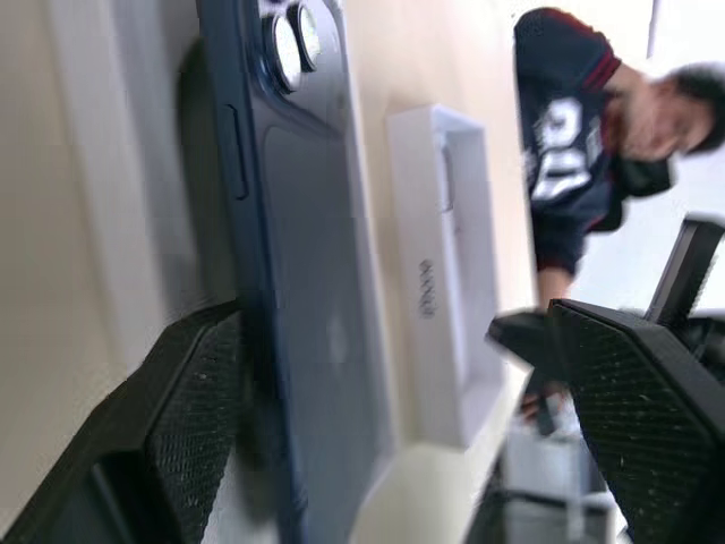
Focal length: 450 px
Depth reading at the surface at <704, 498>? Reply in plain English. About 5.9 cm.
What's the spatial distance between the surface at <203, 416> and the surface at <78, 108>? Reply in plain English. Around 7.4 cm.
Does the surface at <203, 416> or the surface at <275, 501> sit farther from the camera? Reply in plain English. Looks like the surface at <275, 501>.
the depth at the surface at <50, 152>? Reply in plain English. That's 9.3 cm.
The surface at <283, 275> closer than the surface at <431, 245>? yes
